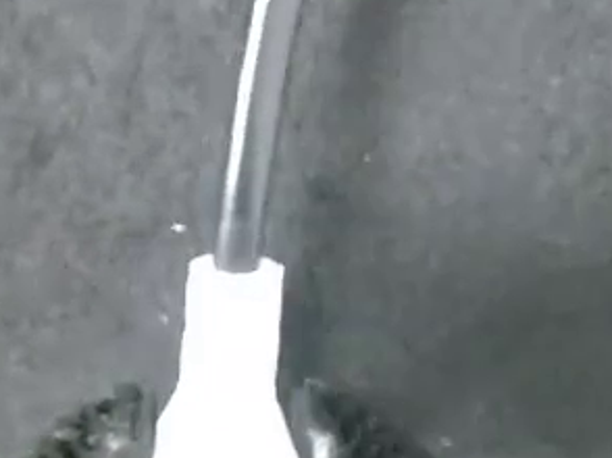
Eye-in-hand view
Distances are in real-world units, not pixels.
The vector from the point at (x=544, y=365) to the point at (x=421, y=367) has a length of 1.6 cm.
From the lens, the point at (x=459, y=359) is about 12.7 cm away.
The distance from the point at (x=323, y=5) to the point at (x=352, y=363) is 4.7 cm.
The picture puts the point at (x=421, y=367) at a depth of 12.7 cm.
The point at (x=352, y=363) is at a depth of 12.7 cm.
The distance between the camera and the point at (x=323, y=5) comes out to 10.8 cm.
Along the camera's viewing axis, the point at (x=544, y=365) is 12.7 cm out.
